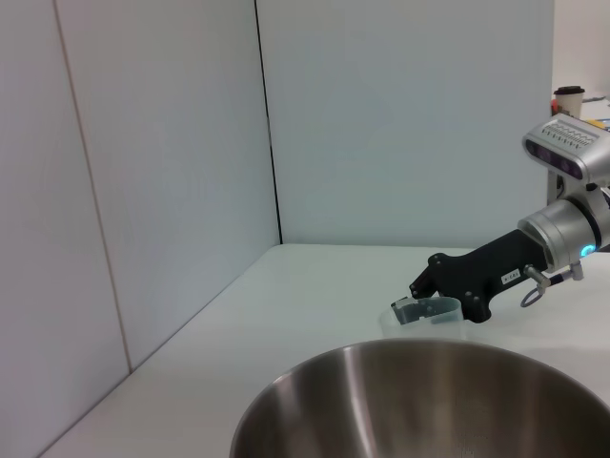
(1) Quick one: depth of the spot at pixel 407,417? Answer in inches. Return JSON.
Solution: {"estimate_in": 16.3}
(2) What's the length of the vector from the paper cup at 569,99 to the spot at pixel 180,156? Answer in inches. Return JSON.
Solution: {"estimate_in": 59.9}
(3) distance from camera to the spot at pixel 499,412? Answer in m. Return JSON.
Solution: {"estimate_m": 0.389}
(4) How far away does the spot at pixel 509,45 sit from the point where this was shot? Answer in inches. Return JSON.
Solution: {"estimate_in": 29.6}
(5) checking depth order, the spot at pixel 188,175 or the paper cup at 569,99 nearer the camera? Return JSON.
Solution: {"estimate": "spot at pixel 188,175"}
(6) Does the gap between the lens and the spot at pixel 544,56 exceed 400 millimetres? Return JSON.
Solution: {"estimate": true}
